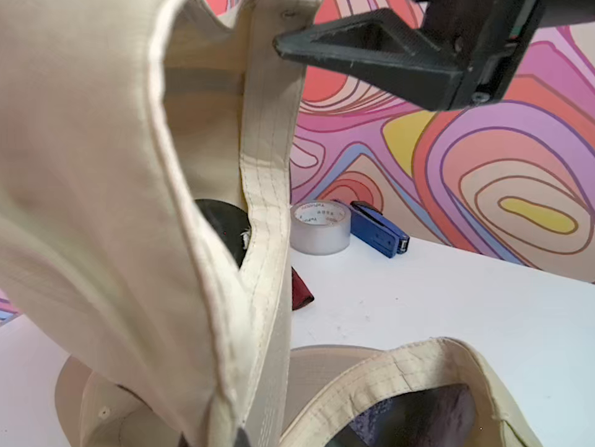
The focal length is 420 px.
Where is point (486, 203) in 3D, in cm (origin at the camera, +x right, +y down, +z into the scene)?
(28.2, -3.0, 72.8)

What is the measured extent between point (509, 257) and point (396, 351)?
1.555ft

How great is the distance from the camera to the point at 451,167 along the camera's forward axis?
733mm

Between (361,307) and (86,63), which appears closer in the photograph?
(86,63)

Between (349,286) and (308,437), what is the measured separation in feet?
0.923

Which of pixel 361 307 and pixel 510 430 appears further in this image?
pixel 361 307

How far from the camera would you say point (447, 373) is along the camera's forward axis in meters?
0.334

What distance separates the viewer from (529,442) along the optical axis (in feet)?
0.786

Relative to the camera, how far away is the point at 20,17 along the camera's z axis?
0.175ft

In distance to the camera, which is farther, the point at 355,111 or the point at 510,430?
the point at 355,111

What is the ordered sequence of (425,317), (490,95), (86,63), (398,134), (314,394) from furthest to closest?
1. (398,134)
2. (425,317)
3. (314,394)
4. (490,95)
5. (86,63)

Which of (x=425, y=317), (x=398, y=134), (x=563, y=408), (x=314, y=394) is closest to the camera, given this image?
(x=314, y=394)

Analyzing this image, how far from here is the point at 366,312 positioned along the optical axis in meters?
0.552

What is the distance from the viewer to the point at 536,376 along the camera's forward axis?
1.557 feet

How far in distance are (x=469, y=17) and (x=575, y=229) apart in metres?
0.574

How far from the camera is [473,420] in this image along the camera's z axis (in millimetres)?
329

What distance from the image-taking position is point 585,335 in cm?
53.1

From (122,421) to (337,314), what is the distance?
30.7 centimetres

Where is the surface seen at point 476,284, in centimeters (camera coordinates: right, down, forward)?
(22.3, 7.4, 60.9)

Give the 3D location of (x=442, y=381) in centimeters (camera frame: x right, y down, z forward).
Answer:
(10.0, 10.7, 33.4)

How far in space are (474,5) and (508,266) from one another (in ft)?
1.704

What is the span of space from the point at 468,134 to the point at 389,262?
0.222m

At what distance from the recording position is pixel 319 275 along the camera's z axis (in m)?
0.619
